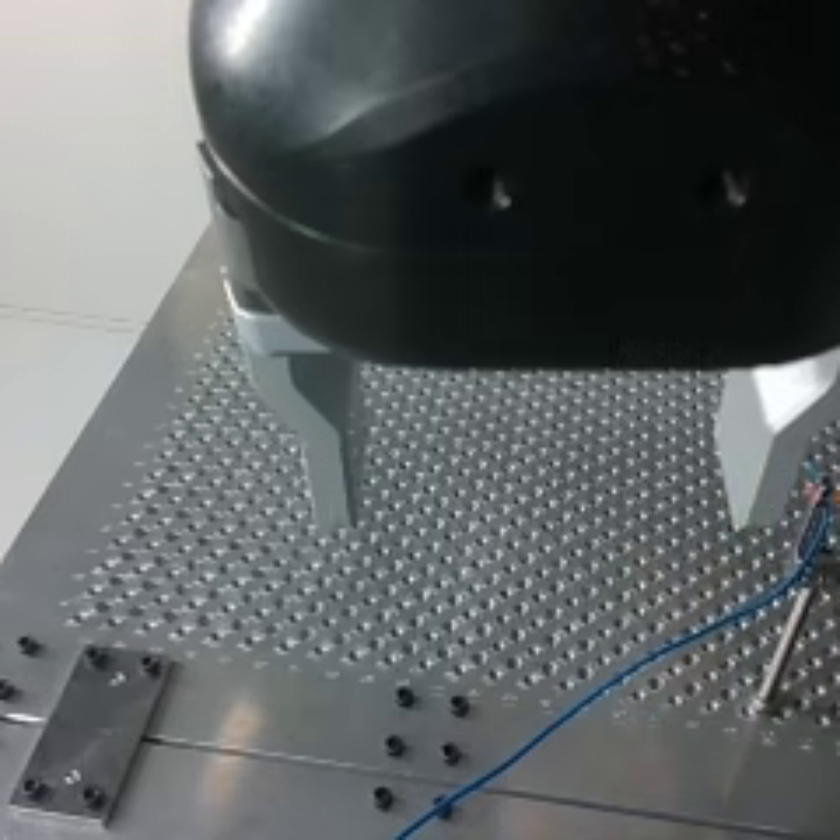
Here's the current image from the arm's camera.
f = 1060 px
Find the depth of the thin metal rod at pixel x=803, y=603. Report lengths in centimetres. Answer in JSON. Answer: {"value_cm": 53.0}
